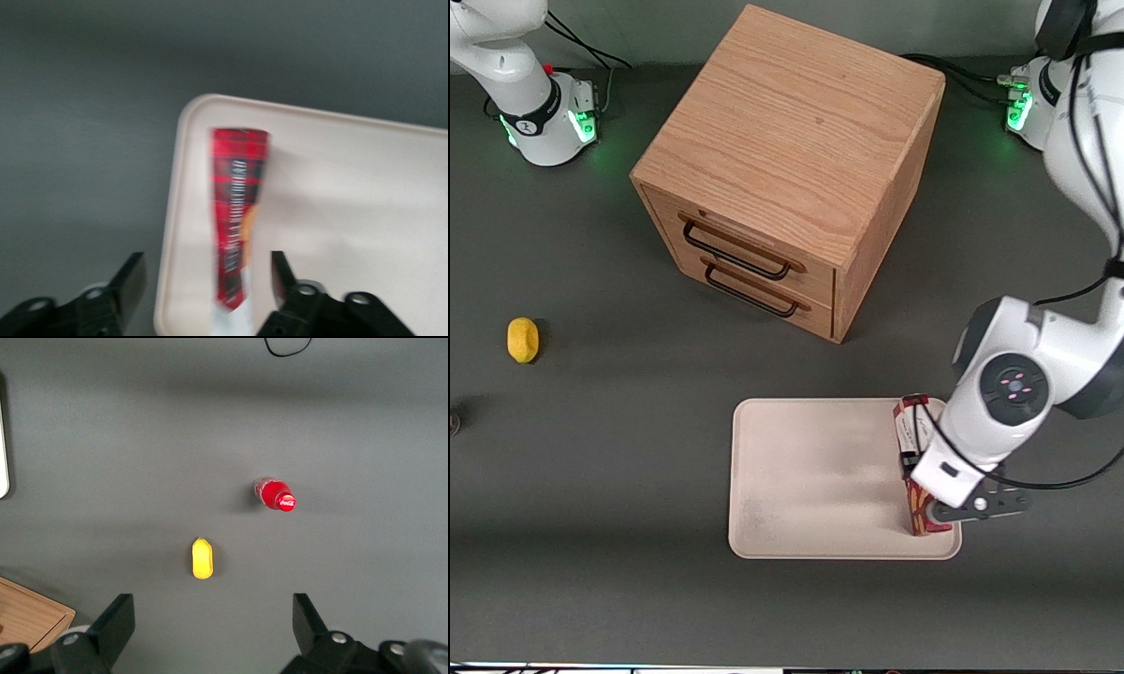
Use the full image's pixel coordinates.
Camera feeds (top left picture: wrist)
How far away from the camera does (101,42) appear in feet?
0.88

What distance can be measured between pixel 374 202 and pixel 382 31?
0.18m

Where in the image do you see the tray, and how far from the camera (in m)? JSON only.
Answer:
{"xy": [350, 183], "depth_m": 0.286}

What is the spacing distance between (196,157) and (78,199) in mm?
127

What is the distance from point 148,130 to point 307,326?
9.26 inches

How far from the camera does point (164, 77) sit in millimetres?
272

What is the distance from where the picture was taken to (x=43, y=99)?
268 mm

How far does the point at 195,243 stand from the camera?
28.2 cm

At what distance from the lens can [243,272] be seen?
205 millimetres

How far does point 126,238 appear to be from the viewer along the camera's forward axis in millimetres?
279

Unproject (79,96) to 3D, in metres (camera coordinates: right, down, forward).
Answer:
(-0.146, -0.075, 0.270)

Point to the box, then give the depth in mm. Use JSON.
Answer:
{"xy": [238, 203], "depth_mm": 196}

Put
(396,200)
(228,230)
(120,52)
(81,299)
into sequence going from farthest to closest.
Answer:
(396,200) > (120,52) > (228,230) > (81,299)

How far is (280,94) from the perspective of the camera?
10.96 inches

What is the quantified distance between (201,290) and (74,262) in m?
0.14

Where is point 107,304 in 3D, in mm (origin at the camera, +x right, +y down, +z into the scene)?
(-45, 50, 101)

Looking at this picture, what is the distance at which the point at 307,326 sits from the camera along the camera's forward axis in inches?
3.30

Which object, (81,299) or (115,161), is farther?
(115,161)

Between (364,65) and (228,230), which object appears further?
(364,65)
